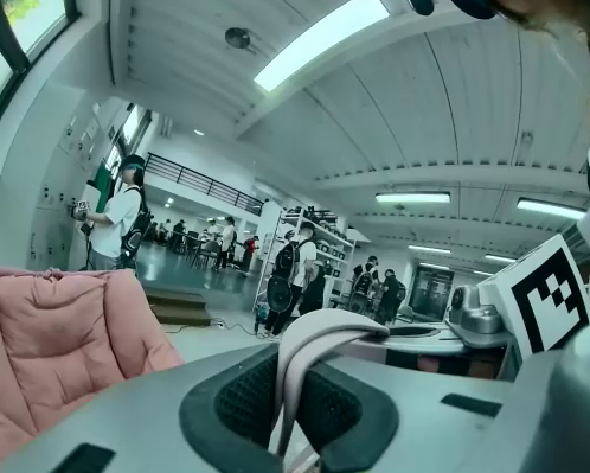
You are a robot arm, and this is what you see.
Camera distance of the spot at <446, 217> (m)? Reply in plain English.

Along the camera's viewing axis, the spot at <446, 217> is 3.51 m out.

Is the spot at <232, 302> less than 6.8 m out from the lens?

Yes.

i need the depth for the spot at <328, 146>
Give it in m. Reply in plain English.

The spot at <328, 146> sits 2.67 m from the camera.

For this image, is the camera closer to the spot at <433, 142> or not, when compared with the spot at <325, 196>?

Yes.

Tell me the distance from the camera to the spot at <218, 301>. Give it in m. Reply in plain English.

The distance between the lens and the spot at <218, 301> is 2.78 m.

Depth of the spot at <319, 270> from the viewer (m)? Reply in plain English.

The range from the camera to the spot at <319, 270> is 2.93 m.

